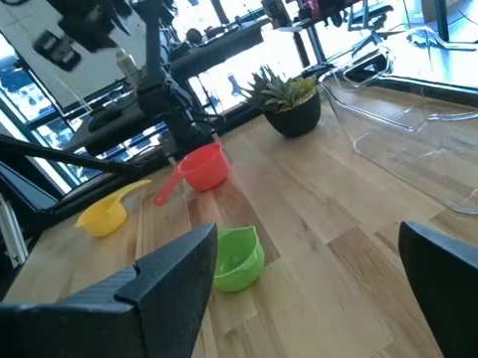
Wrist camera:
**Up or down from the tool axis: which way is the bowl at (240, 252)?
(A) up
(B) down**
(B) down

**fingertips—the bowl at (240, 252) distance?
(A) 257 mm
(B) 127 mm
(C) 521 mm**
(A) 257 mm

